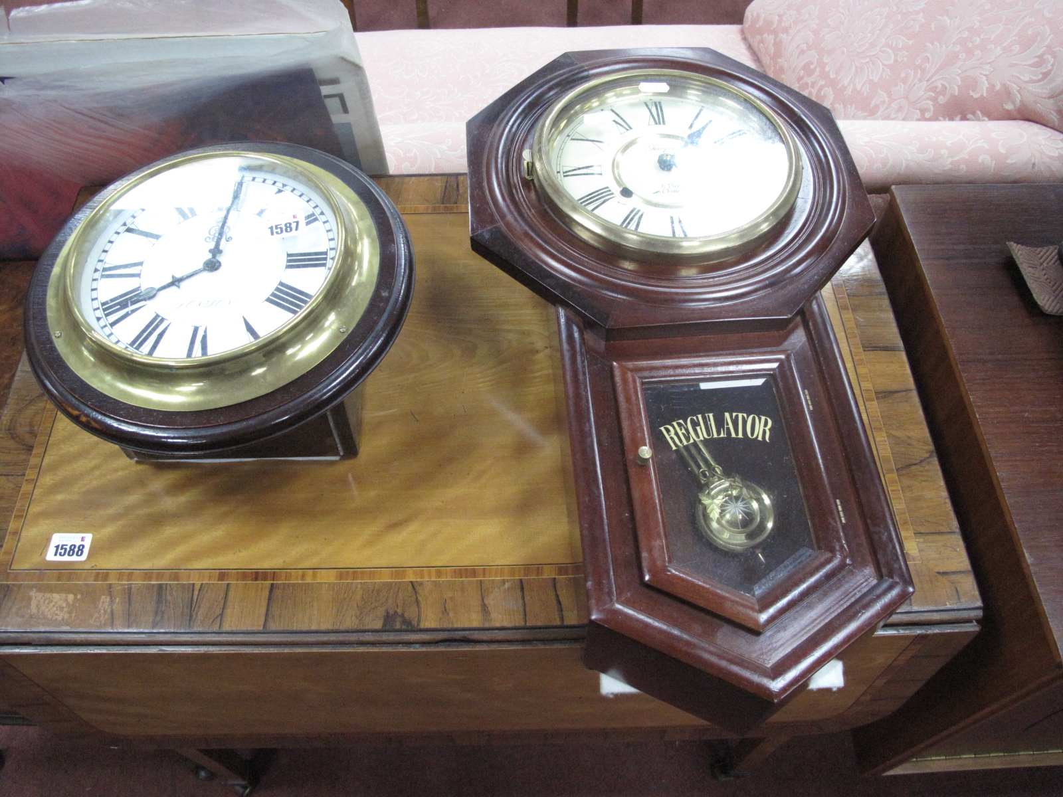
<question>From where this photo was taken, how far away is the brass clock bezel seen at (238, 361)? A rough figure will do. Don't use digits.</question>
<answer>one thousand millimetres</answer>
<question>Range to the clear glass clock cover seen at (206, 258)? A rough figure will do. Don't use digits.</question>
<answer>one thousand fifty-five millimetres</answer>
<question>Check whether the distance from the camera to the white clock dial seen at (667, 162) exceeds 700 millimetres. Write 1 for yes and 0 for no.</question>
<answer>1</answer>
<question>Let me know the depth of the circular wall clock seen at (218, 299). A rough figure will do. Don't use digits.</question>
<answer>one thousand thirty-three millimetres</answer>
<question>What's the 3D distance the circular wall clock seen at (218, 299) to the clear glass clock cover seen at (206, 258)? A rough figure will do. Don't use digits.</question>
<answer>forty-nine millimetres</answer>
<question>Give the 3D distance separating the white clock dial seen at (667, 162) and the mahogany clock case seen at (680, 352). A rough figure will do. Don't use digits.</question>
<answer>one hundred ninety-seven millimetres</answer>
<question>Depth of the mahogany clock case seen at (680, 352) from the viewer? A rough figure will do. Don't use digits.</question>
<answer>one thousand thirty-five millimetres</answer>
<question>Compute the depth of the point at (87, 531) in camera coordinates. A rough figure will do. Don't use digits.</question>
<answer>one thousand one hundred fifty-two millimetres</answer>
